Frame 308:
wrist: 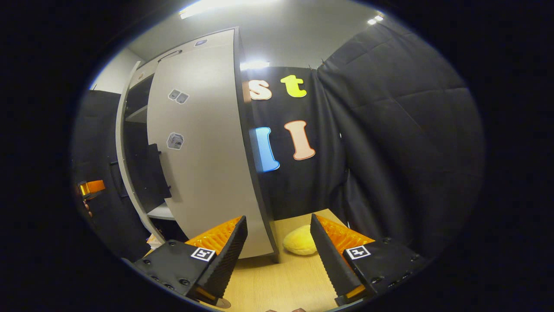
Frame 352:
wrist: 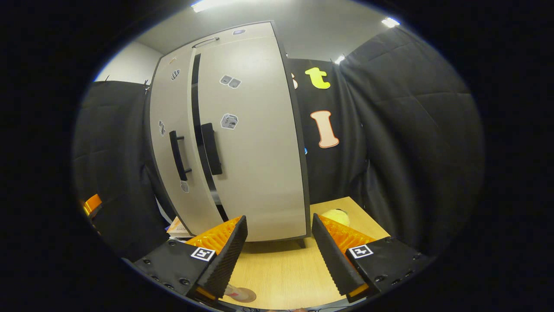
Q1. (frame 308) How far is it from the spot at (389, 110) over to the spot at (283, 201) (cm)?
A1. 91.9 cm

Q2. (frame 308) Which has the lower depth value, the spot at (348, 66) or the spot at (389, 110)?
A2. the spot at (389, 110)

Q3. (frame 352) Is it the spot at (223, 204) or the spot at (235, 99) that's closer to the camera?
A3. the spot at (235, 99)

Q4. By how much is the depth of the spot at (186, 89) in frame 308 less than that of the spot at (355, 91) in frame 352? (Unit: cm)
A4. 65.2 cm

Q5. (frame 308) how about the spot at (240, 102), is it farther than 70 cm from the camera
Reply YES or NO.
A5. NO

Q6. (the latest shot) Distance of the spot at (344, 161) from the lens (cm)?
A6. 101.0 cm

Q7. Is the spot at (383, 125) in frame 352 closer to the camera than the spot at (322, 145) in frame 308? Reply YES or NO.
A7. YES

